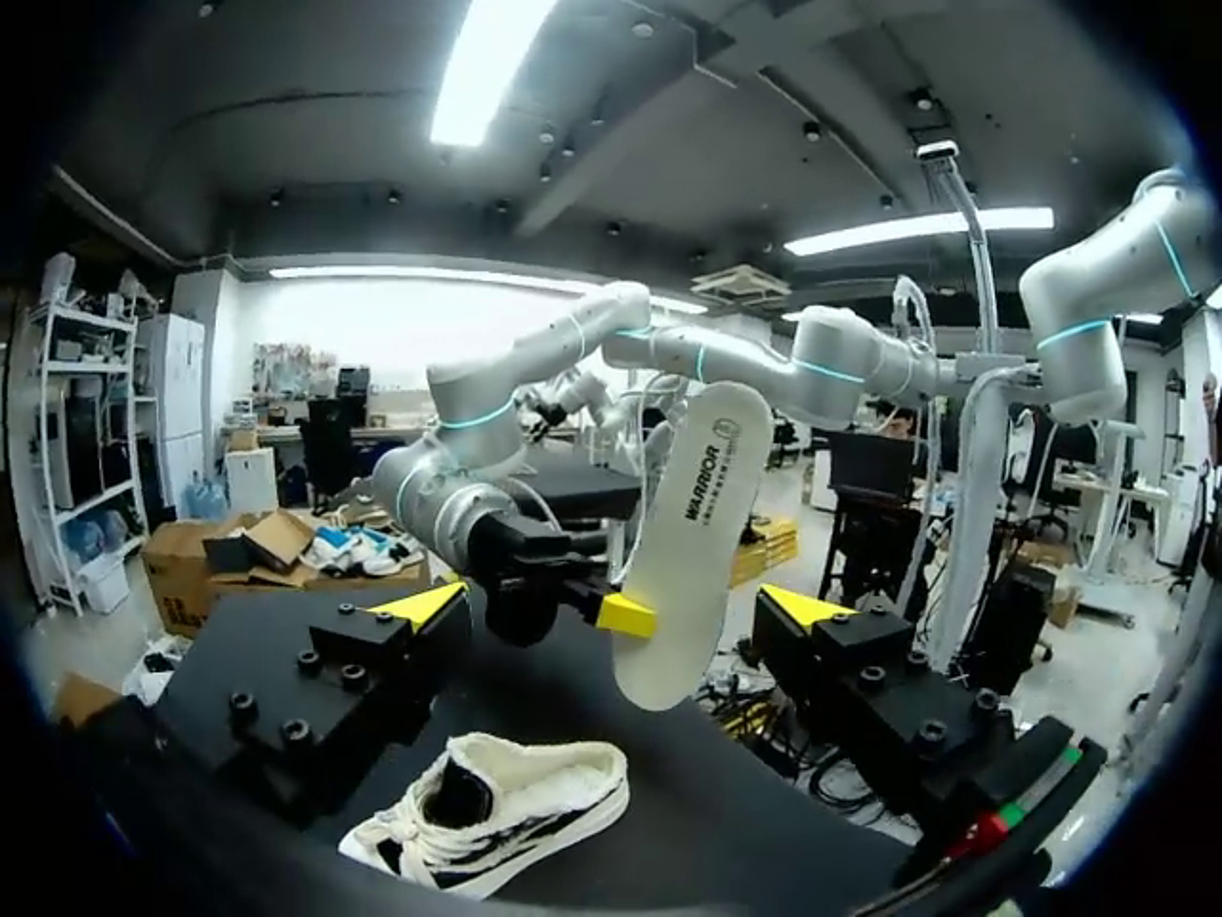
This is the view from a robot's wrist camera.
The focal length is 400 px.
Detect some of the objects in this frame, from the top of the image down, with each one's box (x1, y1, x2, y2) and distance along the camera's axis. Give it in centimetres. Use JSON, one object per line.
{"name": "black office chair", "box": [298, 403, 359, 512], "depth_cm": 282.1}
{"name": "black office chair", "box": [768, 413, 800, 468], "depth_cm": 696.6}
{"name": "black monitor", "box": [829, 434, 916, 502], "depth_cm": 132.7}

